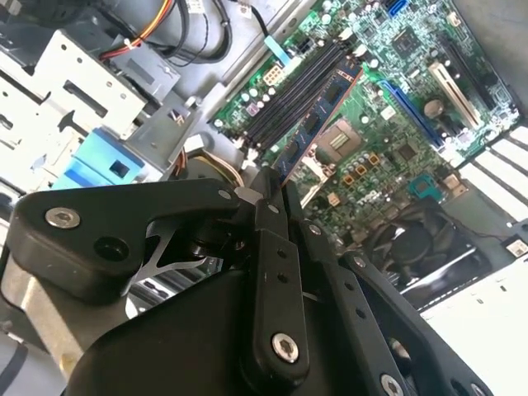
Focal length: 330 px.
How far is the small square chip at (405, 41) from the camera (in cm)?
31.6
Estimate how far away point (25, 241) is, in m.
0.06
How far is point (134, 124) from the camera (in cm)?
25.0
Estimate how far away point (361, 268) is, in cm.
11.1
